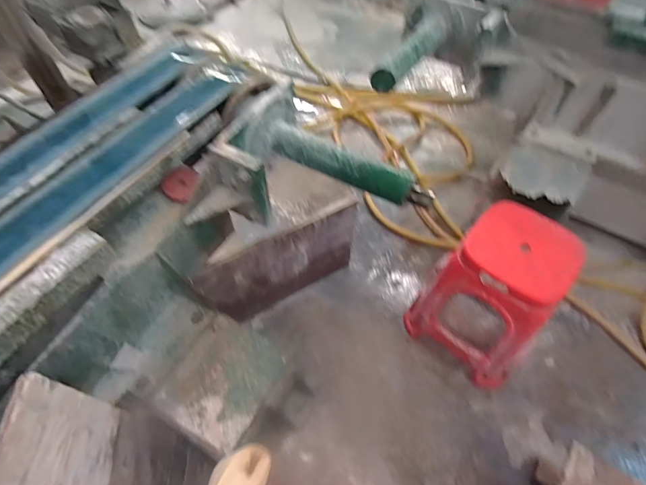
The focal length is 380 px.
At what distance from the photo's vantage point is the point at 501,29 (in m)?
1.24

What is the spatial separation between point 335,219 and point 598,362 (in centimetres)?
107.9

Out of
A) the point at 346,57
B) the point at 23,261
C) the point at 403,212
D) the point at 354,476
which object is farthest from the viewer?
the point at 346,57

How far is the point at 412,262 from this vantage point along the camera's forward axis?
1.56 metres

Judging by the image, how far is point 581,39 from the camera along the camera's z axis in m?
1.20

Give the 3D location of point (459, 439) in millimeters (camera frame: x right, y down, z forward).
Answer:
(430, 622, 1170)

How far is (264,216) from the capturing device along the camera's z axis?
96.8cm

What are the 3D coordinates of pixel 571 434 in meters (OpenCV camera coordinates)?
(0.801, 0.619, 1.190)

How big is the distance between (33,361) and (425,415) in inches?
41.88

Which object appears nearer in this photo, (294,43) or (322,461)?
(322,461)

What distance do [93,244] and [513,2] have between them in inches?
58.47

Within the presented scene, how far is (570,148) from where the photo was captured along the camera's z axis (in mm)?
1326

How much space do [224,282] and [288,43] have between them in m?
1.93

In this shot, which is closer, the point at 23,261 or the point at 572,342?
the point at 23,261

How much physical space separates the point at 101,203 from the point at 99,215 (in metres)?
0.03

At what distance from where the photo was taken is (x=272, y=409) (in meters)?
1.04

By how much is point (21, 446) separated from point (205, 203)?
0.56m

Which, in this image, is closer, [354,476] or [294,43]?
[354,476]

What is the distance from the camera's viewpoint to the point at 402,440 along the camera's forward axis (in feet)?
3.83

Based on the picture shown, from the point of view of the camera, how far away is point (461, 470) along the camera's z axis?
3.692 feet

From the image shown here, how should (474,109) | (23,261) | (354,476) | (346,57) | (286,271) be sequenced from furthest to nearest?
(346,57), (474,109), (286,271), (354,476), (23,261)

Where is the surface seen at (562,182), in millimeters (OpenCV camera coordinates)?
(858, -215, 1348)

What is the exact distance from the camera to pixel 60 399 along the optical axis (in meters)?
0.66
